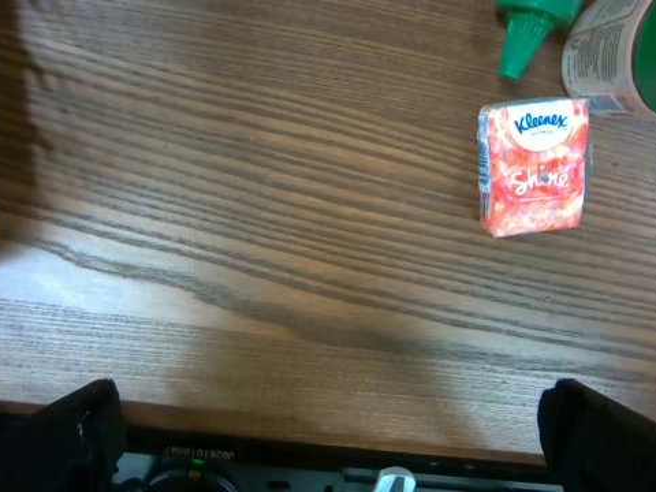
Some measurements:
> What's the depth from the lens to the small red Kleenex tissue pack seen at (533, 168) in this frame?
24.1 centimeters
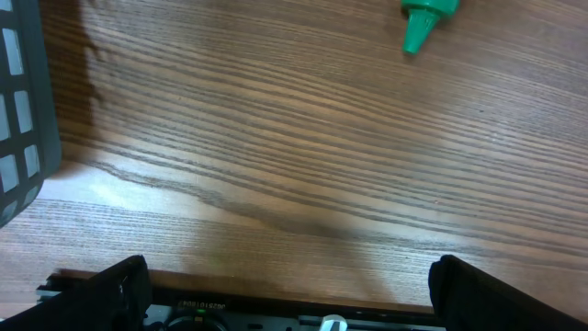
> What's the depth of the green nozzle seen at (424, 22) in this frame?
22.5 centimeters
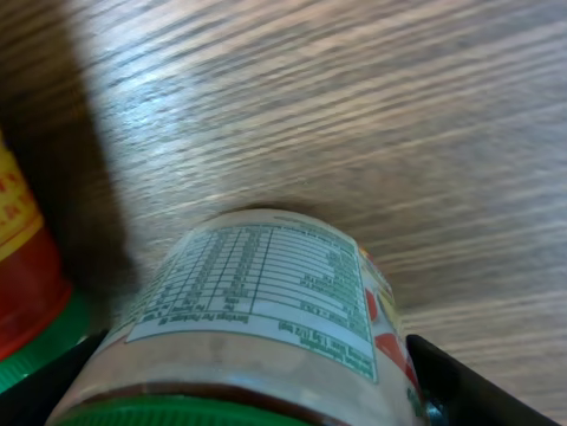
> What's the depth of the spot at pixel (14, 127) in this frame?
9.9 centimeters
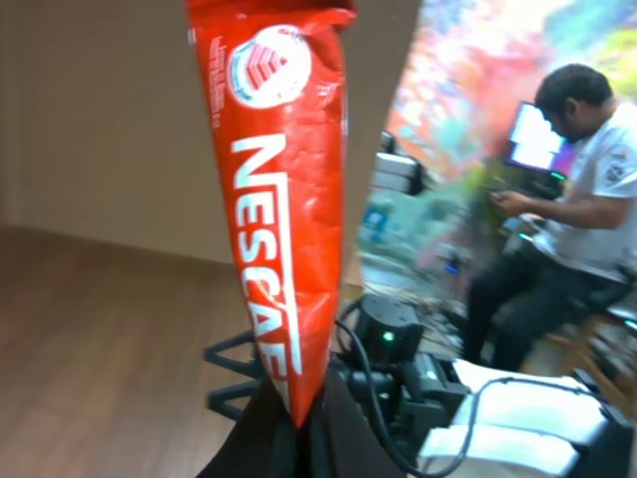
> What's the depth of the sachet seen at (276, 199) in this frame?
7.4 centimeters
